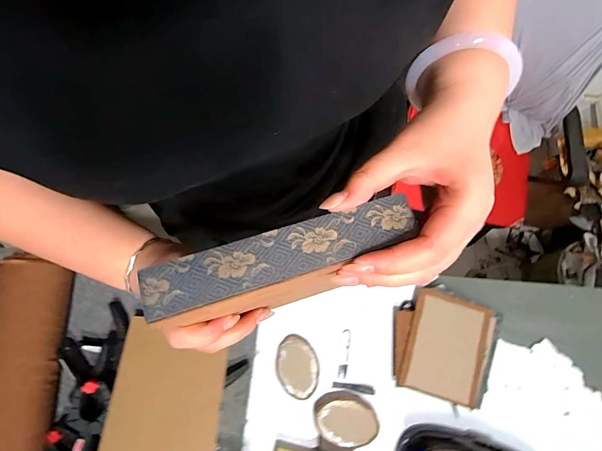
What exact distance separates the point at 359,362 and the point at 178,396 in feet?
1.21

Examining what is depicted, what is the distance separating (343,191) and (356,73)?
0.07 metres

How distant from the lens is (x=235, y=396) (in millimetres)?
684

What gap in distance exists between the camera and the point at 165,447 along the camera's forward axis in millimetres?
591

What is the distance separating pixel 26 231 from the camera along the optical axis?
1.010 ft

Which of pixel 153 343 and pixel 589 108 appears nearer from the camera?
pixel 153 343

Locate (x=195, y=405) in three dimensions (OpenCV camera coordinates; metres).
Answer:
(-0.202, 0.346, 0.626)

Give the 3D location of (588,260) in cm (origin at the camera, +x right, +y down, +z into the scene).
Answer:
(102.0, 12.4, 113.6)

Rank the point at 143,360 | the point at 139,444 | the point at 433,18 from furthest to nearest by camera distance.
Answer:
the point at 143,360, the point at 139,444, the point at 433,18

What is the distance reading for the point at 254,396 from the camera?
0.69 meters

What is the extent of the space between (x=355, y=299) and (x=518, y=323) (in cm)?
35.9

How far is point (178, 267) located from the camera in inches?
7.52

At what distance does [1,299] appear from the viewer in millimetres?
623

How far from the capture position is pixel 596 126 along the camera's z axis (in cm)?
116.1

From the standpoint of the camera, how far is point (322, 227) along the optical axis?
199 mm

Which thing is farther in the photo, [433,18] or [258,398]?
[258,398]

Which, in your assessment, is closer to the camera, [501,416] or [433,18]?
[433,18]

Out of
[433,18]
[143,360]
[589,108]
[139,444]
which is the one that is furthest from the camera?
[589,108]

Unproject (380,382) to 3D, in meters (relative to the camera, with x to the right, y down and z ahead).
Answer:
(0.167, 0.328, 0.678)

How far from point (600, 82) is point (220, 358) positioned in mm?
1609

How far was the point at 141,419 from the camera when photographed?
23.84 inches

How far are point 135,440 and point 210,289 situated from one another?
1.927 ft

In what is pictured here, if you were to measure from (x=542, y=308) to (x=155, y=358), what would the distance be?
2.752 feet
